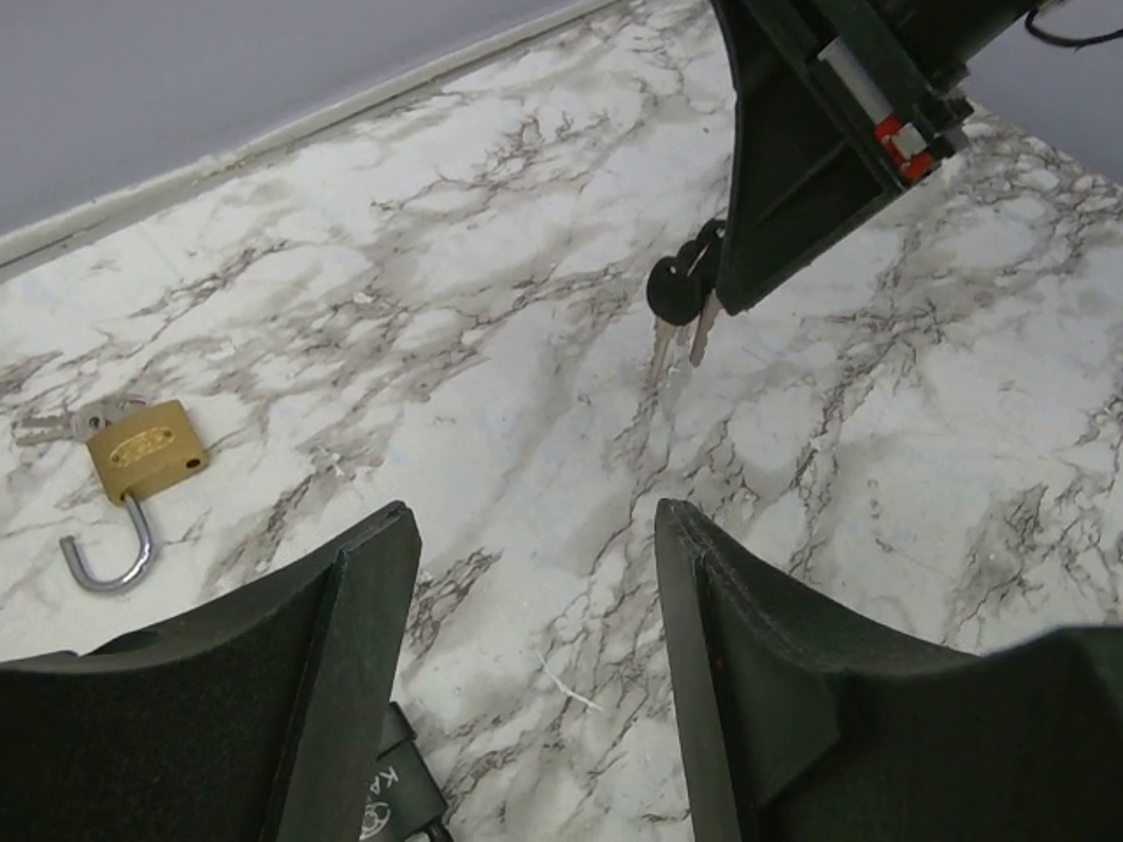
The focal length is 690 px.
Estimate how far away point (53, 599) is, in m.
0.316
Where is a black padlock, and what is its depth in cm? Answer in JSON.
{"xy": [407, 806], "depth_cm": 26.2}
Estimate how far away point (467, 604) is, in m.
0.329
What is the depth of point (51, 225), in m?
0.437
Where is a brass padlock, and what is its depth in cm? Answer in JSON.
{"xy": [150, 451], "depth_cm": 34.0}
